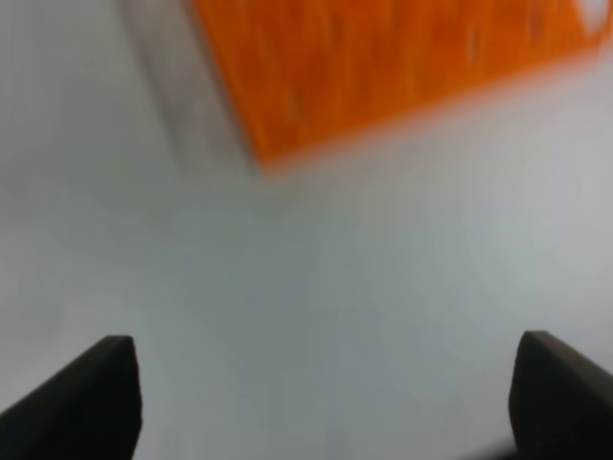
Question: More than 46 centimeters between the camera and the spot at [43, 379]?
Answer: no

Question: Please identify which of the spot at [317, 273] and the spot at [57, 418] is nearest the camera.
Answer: The spot at [57, 418], I think.

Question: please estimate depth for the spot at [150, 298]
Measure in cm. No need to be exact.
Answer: It's about 26 centimeters away.

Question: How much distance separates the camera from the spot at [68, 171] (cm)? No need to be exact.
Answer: Maybe 26 centimeters.

